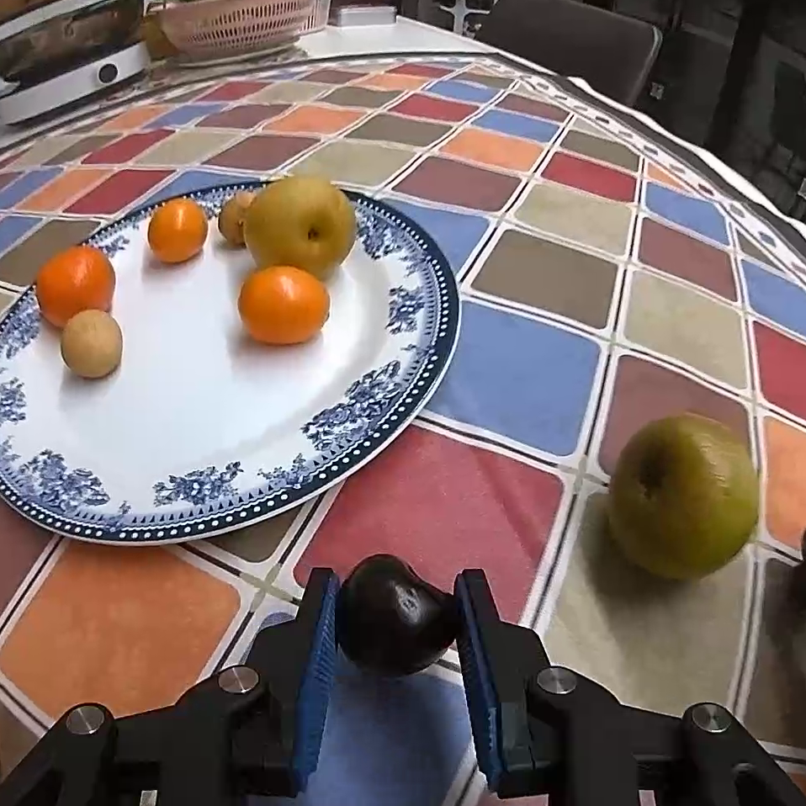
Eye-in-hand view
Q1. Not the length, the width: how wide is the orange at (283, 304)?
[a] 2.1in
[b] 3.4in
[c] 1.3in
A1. [c]

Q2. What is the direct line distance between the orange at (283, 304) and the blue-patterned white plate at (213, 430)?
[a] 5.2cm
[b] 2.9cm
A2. [a]

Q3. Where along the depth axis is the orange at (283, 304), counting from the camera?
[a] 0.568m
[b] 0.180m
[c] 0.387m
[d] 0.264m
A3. [b]

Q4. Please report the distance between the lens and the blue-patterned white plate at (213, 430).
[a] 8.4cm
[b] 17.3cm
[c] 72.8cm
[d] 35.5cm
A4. [b]

